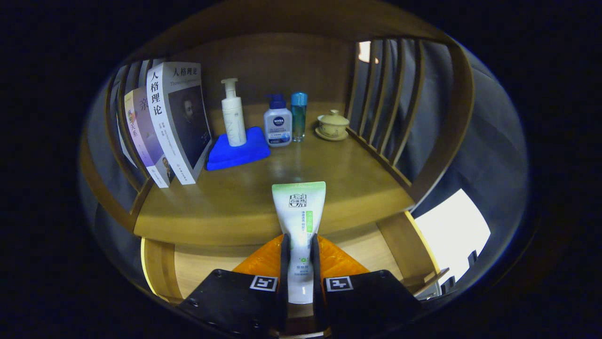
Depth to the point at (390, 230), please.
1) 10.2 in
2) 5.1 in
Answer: 1
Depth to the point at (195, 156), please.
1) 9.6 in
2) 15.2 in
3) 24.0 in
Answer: 1
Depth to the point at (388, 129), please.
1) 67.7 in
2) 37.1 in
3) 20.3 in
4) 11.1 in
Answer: 4
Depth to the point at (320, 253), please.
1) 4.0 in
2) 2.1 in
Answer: 1
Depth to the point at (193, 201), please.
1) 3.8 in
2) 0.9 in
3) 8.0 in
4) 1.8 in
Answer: 3
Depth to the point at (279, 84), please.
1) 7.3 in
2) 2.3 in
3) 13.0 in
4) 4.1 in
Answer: 3
